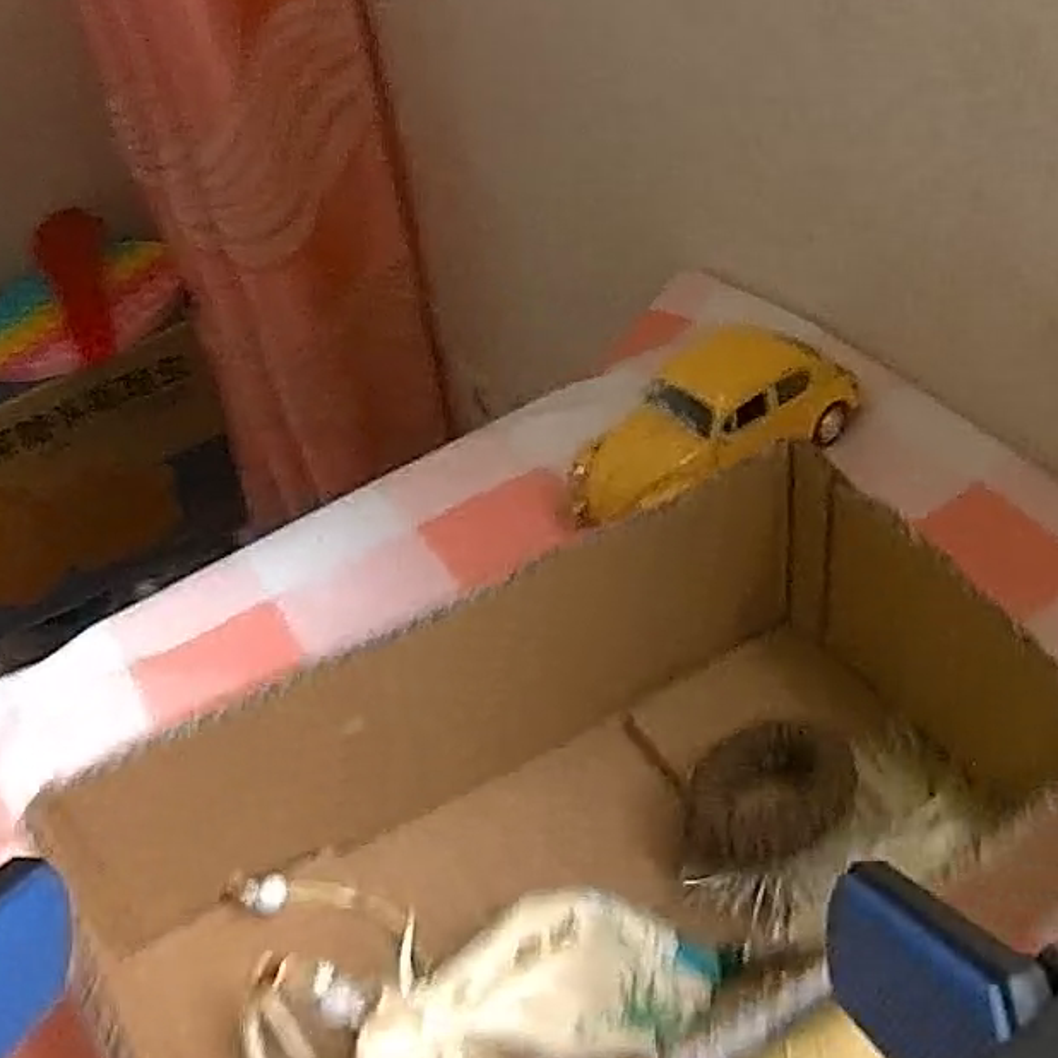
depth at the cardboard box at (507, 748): 13.9 inches
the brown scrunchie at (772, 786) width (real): 1.8 inches
